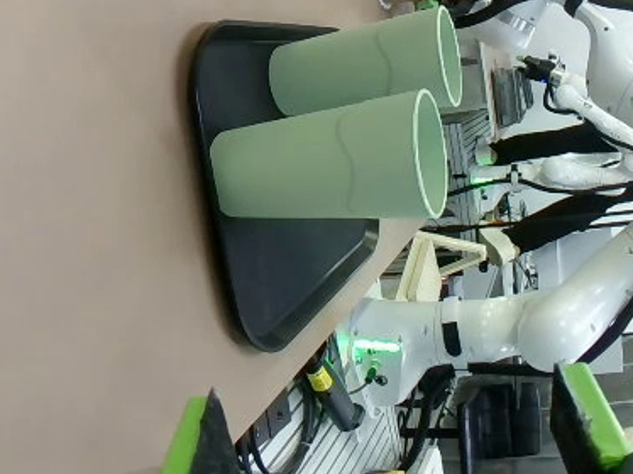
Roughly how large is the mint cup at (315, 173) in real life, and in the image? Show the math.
Physical size ~ 16.3 cm
Edge pixels: (218, 191), (446, 150)
Size in the image = sqrt((446 - 218)**2 + (191 - 150)**2) = 232 px
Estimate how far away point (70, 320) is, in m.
0.276
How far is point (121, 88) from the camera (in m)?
0.336
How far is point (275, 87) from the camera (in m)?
0.504
